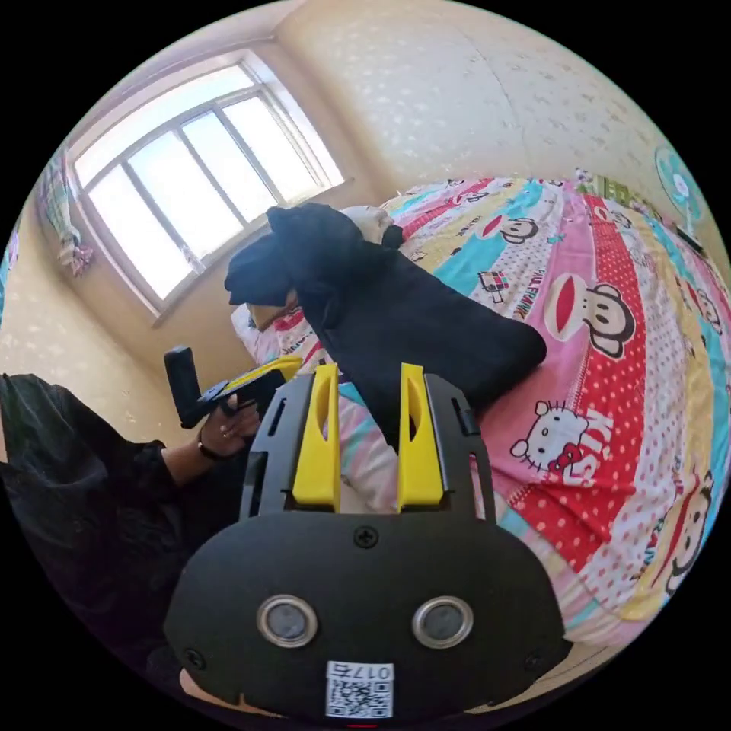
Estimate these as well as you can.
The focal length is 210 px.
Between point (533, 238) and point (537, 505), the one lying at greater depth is point (533, 238).
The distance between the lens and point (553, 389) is 0.205 m.
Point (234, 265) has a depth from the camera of 0.551 m.
